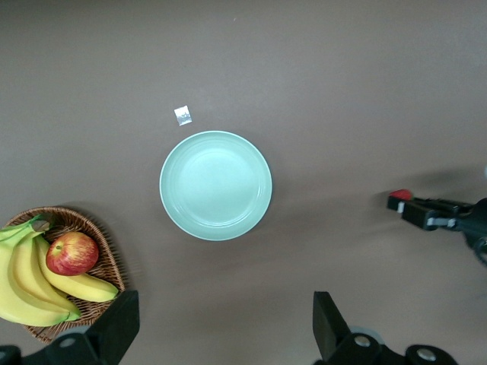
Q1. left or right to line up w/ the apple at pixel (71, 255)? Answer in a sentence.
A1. The apple at pixel (71, 255) lies to the gripper's left.

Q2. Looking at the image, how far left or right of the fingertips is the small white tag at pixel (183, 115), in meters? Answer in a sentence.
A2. Laterally, the small white tag at pixel (183, 115) lies away from the gripper tips by 0.101m to the left.

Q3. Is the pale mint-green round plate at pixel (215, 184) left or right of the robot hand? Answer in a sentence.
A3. To center on the pale mint-green round plate at pixel (215, 184), the arm must translate left.

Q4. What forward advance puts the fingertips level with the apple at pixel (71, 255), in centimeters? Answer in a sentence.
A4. To be level with the apple at pixel (71, 255), the gripper must still advance 31.2cm.

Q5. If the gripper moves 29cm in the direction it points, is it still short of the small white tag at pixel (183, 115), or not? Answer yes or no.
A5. yes

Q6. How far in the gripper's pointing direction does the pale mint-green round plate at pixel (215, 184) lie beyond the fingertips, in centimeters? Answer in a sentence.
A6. Depth-wise, along the approach, the pale mint-green round plate at pixel (215, 184) lies in front of the fingers by 38.2cm.

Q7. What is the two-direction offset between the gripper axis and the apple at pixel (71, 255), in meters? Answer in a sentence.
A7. The in-plane displacement from the gripper axis to the apple at pixel (71, 255) amounts to 0.277m to the left and 0.080m down.

